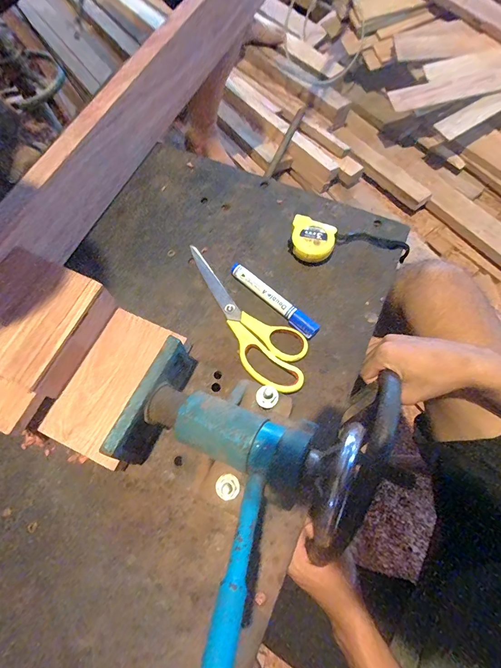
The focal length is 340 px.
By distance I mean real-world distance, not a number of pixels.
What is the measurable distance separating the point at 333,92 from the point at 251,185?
1.008m

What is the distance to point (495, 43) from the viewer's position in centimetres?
113.8

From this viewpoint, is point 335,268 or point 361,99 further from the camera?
point 361,99

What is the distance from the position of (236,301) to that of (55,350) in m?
0.213

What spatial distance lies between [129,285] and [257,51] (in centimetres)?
129.2

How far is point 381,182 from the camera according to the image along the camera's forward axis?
47.20 inches

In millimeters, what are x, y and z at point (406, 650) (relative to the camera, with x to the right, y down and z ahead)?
(177, 360, 392)

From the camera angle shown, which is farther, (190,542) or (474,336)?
(474,336)

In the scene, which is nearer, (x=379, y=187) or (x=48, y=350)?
(x=48, y=350)

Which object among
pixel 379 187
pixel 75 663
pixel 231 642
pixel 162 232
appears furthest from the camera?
pixel 379 187

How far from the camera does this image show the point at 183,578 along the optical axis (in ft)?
1.108

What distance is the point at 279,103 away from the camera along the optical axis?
126.7 cm

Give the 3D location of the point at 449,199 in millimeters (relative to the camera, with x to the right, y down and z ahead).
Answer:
(695, -467, 1200)

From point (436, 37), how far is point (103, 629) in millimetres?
1649

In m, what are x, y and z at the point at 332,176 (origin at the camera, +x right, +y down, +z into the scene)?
(0.275, -0.526, 1.149)

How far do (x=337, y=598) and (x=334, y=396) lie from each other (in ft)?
0.743

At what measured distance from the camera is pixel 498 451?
0.446 m

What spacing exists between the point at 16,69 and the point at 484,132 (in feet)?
5.025

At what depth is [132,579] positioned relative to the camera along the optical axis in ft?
1.113

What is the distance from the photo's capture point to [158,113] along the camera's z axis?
1.793 ft

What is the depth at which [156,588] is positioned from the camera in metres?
0.335

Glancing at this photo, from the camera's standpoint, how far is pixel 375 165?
46.61 inches

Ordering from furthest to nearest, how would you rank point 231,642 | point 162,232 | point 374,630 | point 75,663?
point 162,232 → point 374,630 → point 75,663 → point 231,642
